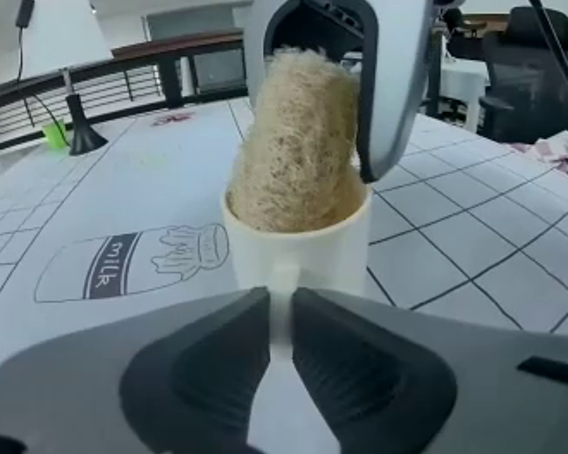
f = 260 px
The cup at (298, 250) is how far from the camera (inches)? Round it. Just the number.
5
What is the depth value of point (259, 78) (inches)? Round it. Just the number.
5
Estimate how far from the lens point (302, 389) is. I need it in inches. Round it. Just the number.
6
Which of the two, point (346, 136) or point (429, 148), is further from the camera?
point (429, 148)
